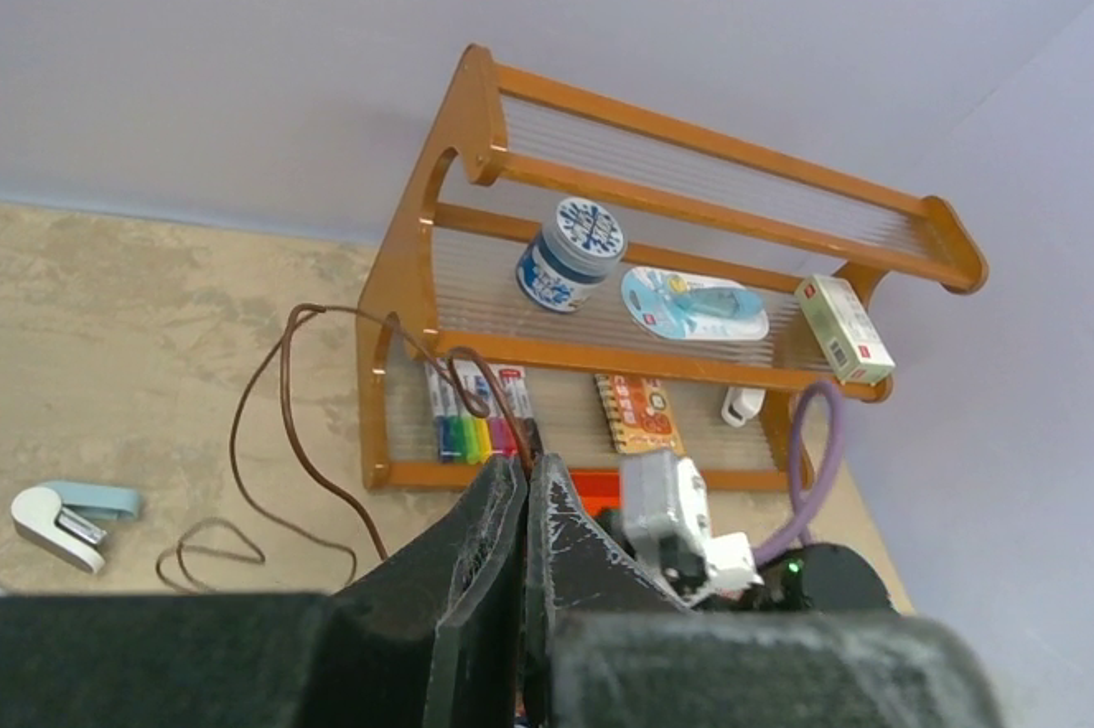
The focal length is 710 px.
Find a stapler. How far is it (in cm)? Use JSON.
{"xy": [48, 524], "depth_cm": 44.4}
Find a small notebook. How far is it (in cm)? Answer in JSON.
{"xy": [635, 397], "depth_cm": 74.0}
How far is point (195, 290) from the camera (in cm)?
60.8
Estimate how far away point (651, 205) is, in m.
0.47
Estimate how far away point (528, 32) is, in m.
0.57
